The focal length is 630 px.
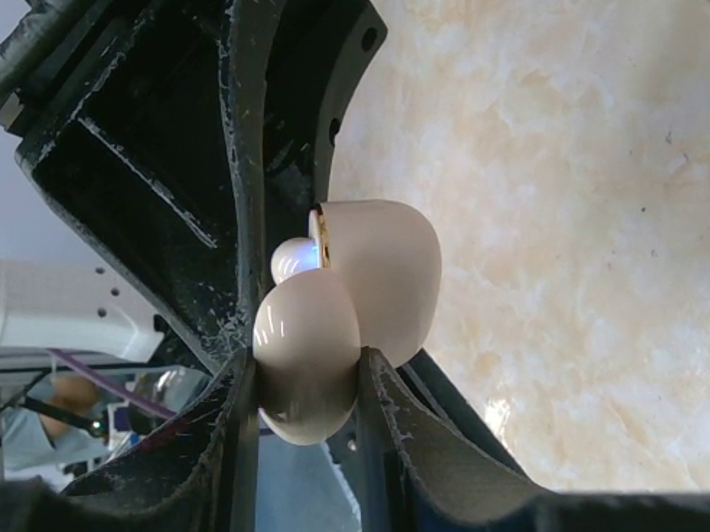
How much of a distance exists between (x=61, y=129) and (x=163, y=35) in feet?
0.117

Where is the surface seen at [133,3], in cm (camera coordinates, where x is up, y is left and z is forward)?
(6.7, 5.7, 15.8)

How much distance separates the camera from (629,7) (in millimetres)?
267

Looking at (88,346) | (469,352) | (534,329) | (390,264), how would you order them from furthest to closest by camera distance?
1. (88,346)
2. (469,352)
3. (534,329)
4. (390,264)

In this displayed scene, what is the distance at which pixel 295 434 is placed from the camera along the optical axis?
0.436 ft

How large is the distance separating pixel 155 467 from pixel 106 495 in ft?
0.042

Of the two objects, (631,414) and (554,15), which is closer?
(631,414)

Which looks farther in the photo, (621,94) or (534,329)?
(534,329)

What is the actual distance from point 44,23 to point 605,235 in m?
0.232

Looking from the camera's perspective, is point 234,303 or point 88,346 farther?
point 88,346

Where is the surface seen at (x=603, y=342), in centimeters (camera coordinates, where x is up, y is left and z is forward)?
(-3.4, -11.0, 27.9)

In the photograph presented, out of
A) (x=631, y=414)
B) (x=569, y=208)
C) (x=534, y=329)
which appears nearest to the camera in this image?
(x=631, y=414)

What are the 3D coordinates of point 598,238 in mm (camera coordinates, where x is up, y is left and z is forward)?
(12, -108, 283)

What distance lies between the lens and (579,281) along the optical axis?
0.958 feet

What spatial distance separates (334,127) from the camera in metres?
0.203

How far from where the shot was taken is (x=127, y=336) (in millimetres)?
461

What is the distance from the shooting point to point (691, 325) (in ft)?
0.792

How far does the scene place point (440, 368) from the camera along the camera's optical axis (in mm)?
394

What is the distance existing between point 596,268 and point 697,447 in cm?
8.4

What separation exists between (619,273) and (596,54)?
99mm

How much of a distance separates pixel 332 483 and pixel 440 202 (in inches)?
10.76

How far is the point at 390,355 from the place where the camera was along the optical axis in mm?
148

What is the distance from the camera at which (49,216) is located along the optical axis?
74.2cm
